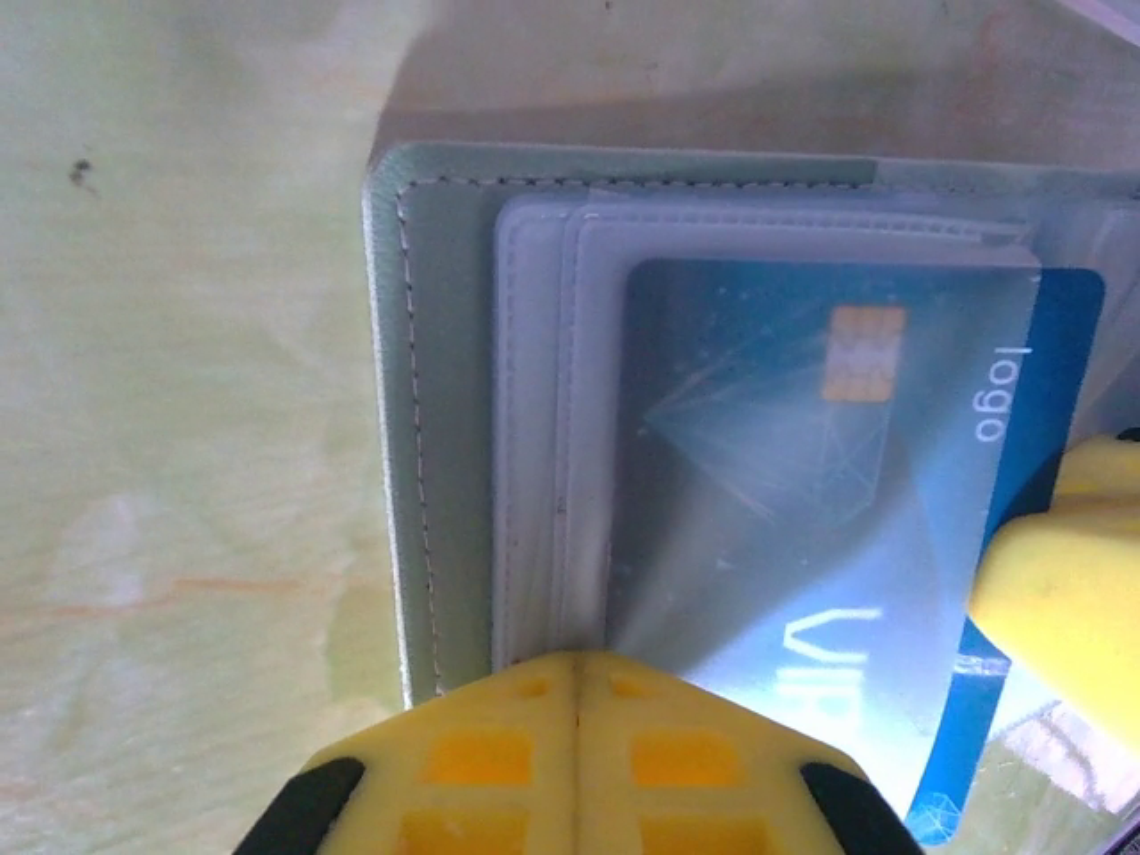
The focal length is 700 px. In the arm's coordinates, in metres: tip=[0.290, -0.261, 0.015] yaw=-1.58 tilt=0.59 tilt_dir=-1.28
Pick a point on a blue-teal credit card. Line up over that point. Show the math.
Blue-teal credit card: pixel (838, 426)
Going straight down, the gripper lands at: (564, 632)
Gap right in the image ≈ 0.032 m
Gap up in the image ≈ 0.029 m
Image right, in the arm's axes = (cos(yaw), sin(yaw)) = (cos(-1.58), sin(-1.58)) = (-0.009, -1.000)
Image up, in the arm's axes = (-sin(yaw), cos(yaw)) = (1.000, -0.009)
Move = gap right × image right + gap up × image up = 0.032 × (-0.009, -1.000) + 0.029 × (1.000, -0.009) = (0.029, -0.032) m
Target = tip + move = (0.290, -0.261) + (0.029, -0.032) = (0.319, -0.293) m
Length of the move = √(0.029² + (-0.032)²) = 0.043 m
Already lined up (within 0.02 m)? 0.043 ≥ 0.02, so no
